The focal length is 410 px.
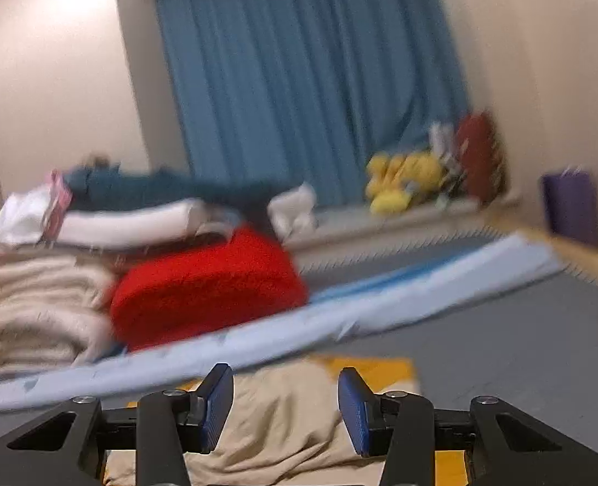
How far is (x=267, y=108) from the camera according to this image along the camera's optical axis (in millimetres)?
2221

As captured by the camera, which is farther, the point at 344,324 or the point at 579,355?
the point at 344,324

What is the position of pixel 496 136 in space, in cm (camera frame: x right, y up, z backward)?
(88.3, 49.0, -165.4)

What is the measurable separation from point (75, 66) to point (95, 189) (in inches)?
27.54

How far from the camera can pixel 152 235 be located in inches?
49.62

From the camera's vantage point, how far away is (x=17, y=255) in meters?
1.200

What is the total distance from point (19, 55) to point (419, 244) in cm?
207.9

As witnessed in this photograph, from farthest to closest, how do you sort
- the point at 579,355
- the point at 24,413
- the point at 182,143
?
the point at 182,143, the point at 24,413, the point at 579,355

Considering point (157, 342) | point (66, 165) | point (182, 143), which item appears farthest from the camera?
point (182, 143)

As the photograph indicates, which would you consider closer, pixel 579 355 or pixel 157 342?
pixel 579 355

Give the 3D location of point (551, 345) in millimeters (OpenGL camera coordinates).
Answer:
(511, -196, -700)

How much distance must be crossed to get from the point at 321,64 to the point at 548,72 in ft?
4.136

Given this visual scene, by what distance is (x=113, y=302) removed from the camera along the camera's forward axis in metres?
1.182

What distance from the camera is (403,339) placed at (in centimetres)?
90.6

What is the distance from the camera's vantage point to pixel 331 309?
3.691 ft

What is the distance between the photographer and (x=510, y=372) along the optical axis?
66.1cm

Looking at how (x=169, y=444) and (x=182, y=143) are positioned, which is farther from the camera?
(x=182, y=143)

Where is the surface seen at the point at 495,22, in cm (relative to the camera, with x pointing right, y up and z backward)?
(87.1, 99.6, -149.1)

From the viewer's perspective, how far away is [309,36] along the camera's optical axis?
2.157 metres

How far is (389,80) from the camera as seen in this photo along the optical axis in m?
2.236

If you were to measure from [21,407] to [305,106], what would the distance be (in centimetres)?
198.9

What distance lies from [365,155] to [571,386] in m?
1.934

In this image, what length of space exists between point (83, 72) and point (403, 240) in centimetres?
160.2
